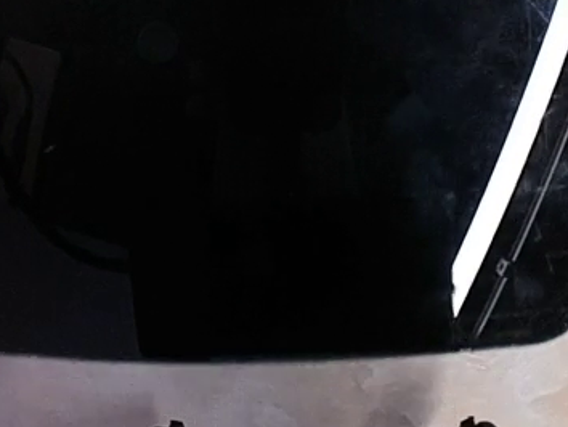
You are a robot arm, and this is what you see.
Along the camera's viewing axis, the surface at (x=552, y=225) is 0.09 meters out.
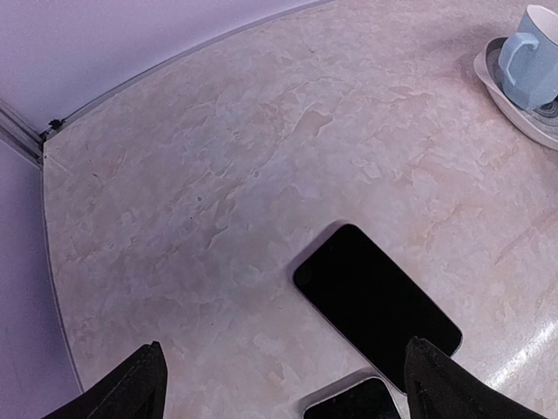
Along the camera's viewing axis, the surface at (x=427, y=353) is 0.08 meters out.
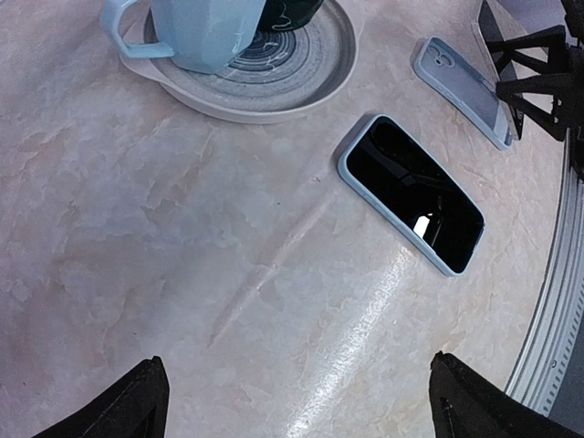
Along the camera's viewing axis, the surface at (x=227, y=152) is 0.23 meters out.
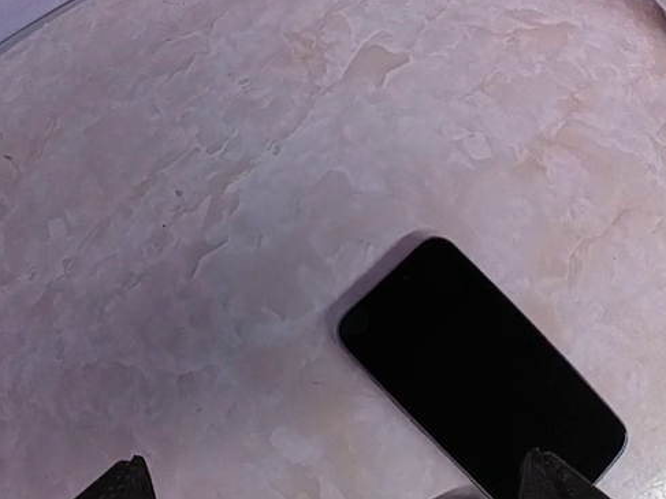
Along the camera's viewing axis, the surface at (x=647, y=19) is 0.27 meters out.
